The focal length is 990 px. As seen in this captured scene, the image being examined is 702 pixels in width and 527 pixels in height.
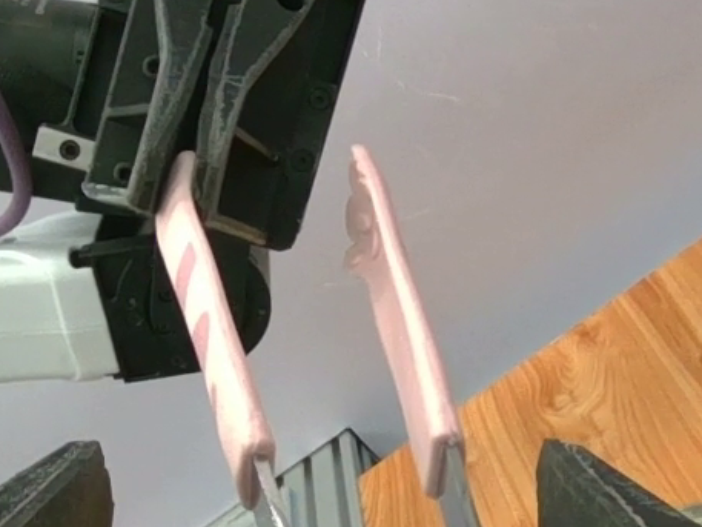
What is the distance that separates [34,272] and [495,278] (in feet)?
1.498

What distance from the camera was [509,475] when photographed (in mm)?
641

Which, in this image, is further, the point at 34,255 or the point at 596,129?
the point at 596,129

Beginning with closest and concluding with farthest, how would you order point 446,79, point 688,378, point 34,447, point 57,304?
point 57,304, point 688,378, point 446,79, point 34,447

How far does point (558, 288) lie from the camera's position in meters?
0.770

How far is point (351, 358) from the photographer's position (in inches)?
31.18

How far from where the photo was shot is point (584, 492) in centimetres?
11.8

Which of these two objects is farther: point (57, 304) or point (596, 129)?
point (596, 129)

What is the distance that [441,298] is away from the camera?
0.769m

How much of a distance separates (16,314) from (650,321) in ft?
1.448

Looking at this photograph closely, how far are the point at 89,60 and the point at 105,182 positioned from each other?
0.047 meters

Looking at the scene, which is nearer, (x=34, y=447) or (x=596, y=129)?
(x=596, y=129)

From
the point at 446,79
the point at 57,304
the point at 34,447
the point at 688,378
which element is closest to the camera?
the point at 57,304

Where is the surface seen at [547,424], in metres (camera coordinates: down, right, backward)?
(0.108, 0.130, -0.657)

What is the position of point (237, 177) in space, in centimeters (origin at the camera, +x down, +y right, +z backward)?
(-2.3, -3.1, -27.5)

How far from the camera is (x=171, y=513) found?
84.9 cm

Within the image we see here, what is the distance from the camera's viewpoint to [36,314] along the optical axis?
37.2cm

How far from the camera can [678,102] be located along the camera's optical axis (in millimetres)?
721

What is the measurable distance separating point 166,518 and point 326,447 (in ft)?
0.529

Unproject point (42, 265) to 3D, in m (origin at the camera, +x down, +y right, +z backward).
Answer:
(0.001, -0.116, -0.369)

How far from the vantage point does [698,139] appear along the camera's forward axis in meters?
0.731

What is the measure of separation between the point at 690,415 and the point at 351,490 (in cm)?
27.4

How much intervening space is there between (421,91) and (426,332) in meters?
0.545
